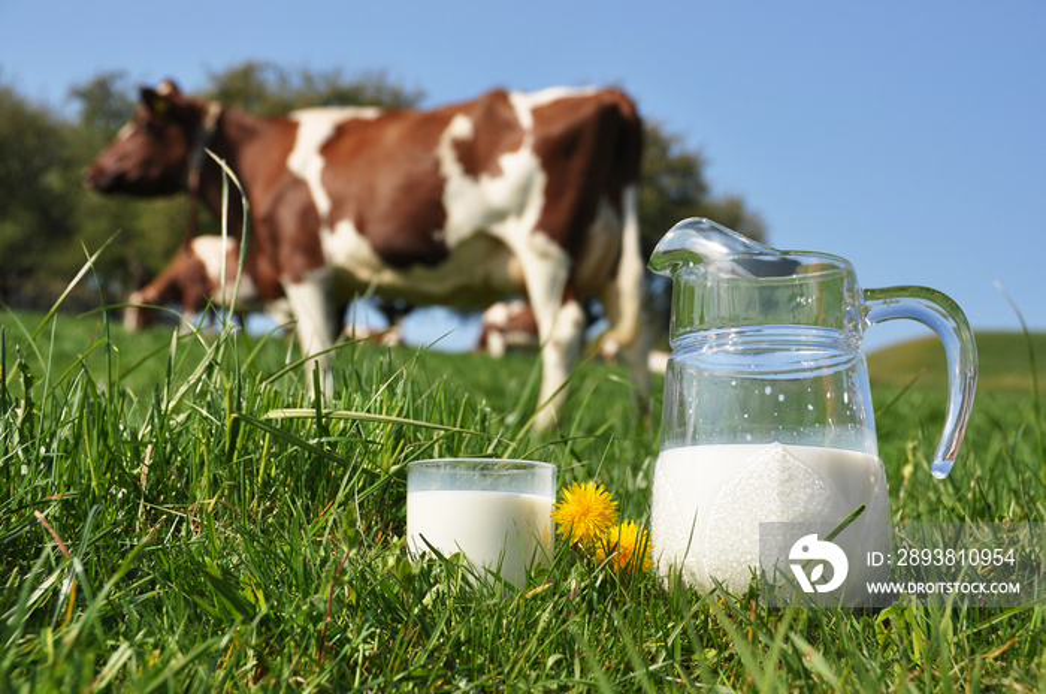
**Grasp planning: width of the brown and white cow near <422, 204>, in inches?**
around 28.4 in

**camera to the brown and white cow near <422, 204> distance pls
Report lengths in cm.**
around 464.8 cm

